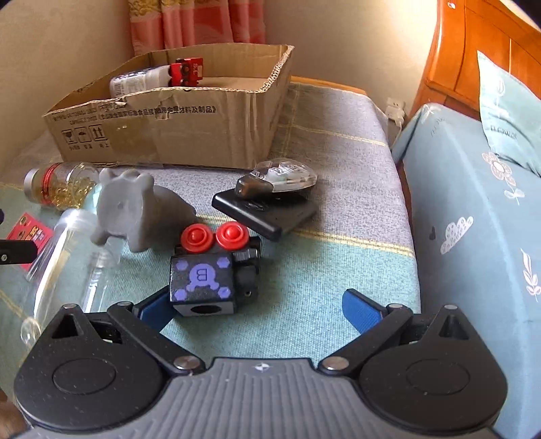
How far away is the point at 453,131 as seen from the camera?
551 millimetres

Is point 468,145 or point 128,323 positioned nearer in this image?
point 128,323

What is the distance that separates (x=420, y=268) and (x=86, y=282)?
0.74 meters

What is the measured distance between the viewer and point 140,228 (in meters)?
0.12

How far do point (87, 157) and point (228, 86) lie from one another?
217 mm

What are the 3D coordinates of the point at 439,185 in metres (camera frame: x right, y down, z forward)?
(0.508, -0.133, 0.579)

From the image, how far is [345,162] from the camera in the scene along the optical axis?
23.3 centimetres

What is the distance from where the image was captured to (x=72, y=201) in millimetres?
169

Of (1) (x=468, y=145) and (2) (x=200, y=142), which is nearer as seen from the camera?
(2) (x=200, y=142)

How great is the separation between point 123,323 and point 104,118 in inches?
7.66

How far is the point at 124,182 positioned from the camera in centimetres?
11.5

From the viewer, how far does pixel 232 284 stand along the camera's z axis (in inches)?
4.95

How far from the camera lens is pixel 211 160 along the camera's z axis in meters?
0.20

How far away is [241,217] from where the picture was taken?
0.14 metres

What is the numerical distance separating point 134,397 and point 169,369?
0.01 metres

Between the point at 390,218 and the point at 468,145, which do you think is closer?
the point at 390,218

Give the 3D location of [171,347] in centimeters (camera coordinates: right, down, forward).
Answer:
(-2.6, 3.3, 6.3)
